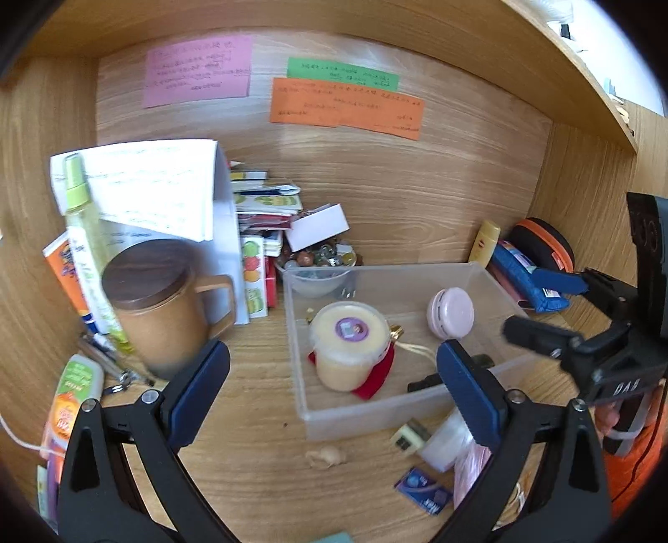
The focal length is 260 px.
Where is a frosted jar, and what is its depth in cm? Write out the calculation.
Position in the image: (349, 332)
Endpoints: (314, 351), (390, 338)
Span in pixels = √((390 − 314)² + (351 − 338)²) = 77 px
Actual span ≈ 6.4 cm
Depth = focal length × actual span ÷ span in pixels = 260 × 6.4 ÷ 77 = 21.6 cm
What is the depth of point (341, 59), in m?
0.241
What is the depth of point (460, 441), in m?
0.136
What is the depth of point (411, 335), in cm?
29.8
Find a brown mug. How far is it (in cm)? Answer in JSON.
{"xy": [151, 287], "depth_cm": 15.5}
